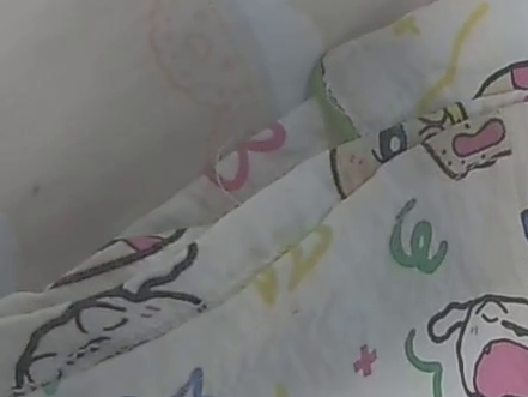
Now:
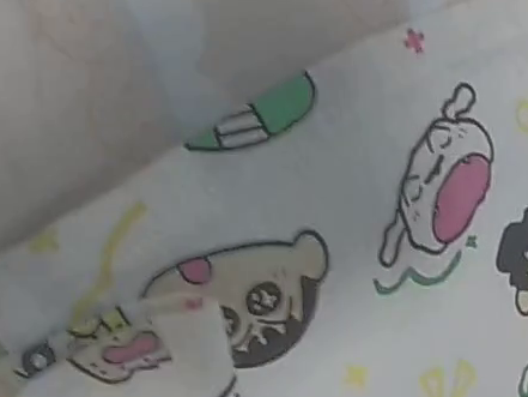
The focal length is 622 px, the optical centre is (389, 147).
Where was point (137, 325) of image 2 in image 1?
[482, 117]
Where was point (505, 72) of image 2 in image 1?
out of view
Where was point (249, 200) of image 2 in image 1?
out of view
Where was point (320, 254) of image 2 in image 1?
out of view
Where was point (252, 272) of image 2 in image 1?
out of view
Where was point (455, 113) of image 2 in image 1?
out of view
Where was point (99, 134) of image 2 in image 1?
out of view
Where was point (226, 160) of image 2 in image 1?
out of view
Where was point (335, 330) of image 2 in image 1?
out of view
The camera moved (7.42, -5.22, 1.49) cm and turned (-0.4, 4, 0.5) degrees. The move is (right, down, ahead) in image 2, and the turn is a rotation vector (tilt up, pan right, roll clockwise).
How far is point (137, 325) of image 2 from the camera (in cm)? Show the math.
In image 1: (482, 117)
Lens distortion: too large to triangulate
Depth by eye ≈ 14.5 cm
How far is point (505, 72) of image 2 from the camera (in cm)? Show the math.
In image 1: out of view, so can't triangulate
Depth by eye ≈ 21.4 cm
